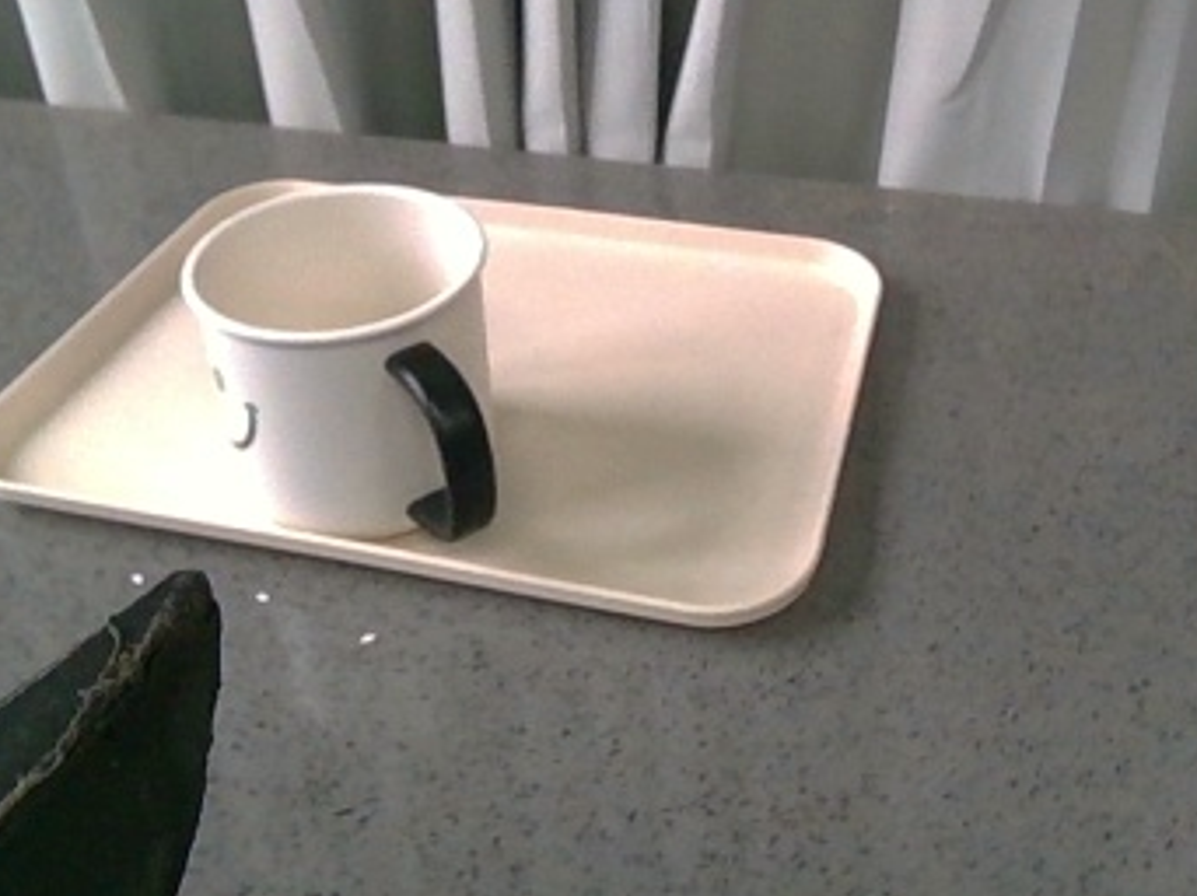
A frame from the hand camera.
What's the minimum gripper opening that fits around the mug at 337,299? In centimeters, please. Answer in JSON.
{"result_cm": 8.1}
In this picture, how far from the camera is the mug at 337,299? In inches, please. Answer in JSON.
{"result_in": 19.4}
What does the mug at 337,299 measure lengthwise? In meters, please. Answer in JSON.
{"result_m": 0.118}
